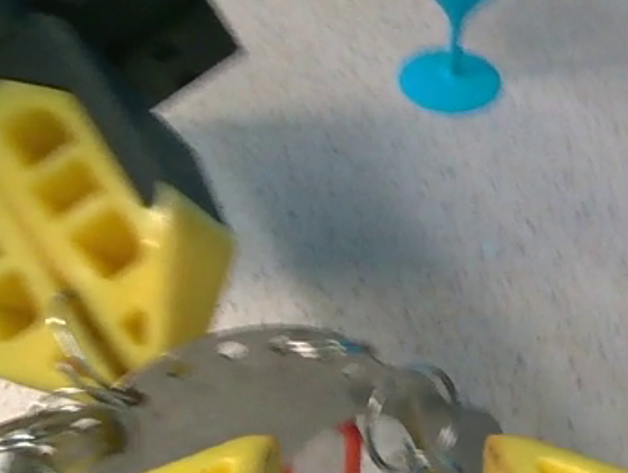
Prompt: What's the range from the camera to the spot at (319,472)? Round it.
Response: 14 centimeters

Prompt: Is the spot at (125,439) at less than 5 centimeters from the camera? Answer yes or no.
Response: no

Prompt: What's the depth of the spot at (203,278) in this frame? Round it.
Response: 14 centimeters

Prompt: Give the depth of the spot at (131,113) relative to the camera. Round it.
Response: 13 centimeters

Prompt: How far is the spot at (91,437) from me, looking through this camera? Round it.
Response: 13 centimeters

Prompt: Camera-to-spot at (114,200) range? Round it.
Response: 13 centimeters

